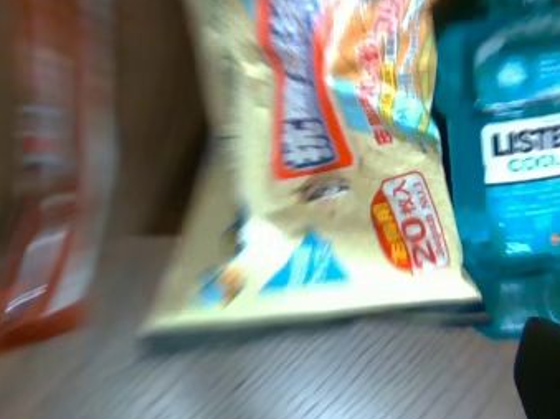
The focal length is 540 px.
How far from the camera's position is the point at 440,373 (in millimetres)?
266

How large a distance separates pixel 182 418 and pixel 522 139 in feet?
0.598

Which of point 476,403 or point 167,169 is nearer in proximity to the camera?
point 167,169

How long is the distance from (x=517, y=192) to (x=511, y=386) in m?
0.134

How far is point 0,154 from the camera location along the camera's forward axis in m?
0.193

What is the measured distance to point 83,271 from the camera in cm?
21.2

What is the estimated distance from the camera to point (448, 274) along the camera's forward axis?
0.679ft

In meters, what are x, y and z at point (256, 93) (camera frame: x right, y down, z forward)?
(-0.007, -0.037, 0.167)

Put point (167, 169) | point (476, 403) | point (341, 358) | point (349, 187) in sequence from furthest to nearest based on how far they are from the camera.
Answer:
point (476, 403)
point (341, 358)
point (167, 169)
point (349, 187)

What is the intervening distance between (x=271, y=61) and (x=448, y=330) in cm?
16.1

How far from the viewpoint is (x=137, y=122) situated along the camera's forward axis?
0.667 ft

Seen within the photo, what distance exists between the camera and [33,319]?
0.211 metres

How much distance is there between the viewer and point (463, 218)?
0.720 ft

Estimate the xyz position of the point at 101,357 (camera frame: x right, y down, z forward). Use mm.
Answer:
(-76, 63, 224)

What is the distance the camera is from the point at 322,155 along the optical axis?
7.11 inches

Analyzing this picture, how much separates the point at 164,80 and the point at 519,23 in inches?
5.29

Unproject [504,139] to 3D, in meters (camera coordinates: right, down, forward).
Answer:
(0.083, -0.027, 0.208)

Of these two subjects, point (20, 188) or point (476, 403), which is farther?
point (476, 403)

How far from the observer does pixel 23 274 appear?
20.6 centimetres

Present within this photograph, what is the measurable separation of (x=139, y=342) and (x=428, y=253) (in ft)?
0.403

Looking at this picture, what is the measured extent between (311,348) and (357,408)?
4.0cm

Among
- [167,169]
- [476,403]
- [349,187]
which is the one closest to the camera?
[349,187]

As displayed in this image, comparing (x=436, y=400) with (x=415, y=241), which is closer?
(x=415, y=241)
